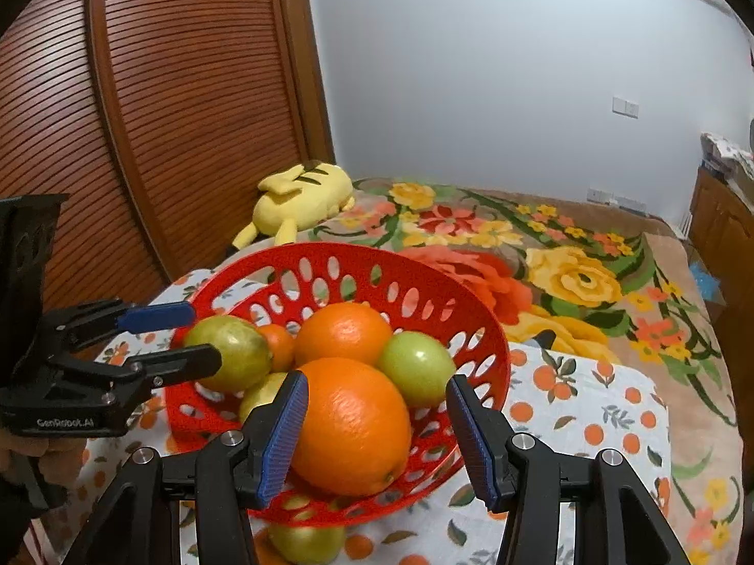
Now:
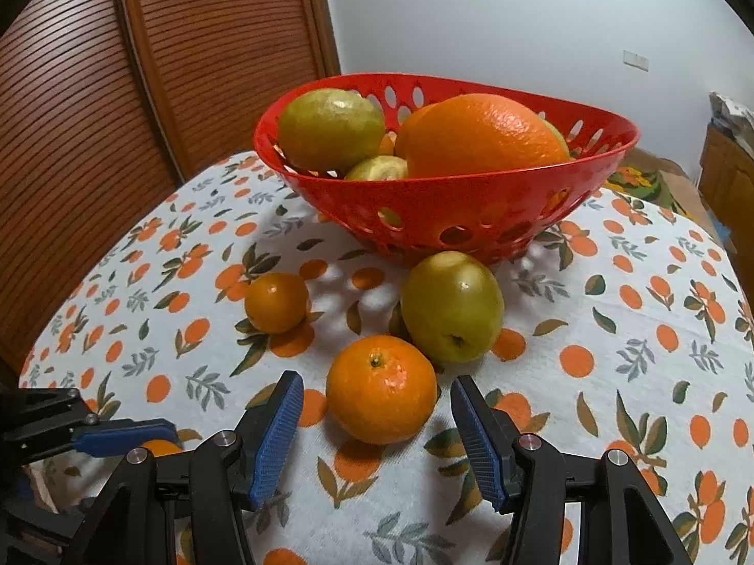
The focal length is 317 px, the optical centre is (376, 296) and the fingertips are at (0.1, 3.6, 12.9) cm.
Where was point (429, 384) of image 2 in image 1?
out of view
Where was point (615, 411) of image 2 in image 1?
out of view
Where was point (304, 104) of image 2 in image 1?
[202, 334]
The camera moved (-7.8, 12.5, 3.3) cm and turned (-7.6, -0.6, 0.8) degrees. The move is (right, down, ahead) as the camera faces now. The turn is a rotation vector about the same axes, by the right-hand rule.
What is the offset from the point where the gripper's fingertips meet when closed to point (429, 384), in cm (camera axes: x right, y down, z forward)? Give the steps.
Match in image 1: out of view, so can't triangulate
Estimated depth ≈ 11.9 cm
Right of the camera = (x − centre x) × depth / focal length = (429 − 376) × 11.9 / 317 = 2.0 cm
Down from the camera = (y − centre y) × depth / focal length = (384 − 296) × 11.9 / 317 = 3.3 cm
From the fingertips = (right, down, depth) − fingertips = (2.0, 3.3, 11.9) − (0.1, 3.6, 12.9) = (1.9, -0.3, -1.0) cm
Between the fingers? yes
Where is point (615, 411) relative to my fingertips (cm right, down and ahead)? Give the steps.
Match in image 1: out of view, so can't triangulate
Estimated depth ≈ 11.8 cm
Right of the camera ≈ 12.1 cm
Down from the camera ≈ 5.8 cm
From the fingertips = (right, down, depth) − fingertips = (12.1, 5.8, 11.8) − (0.1, 3.6, 12.9) = (12.0, 2.2, -1.1) cm
Between the fingers? no
